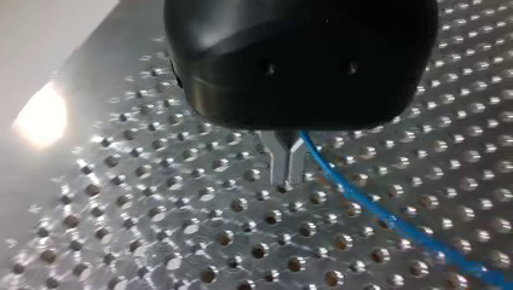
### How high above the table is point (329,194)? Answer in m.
It's 0.000 m up.

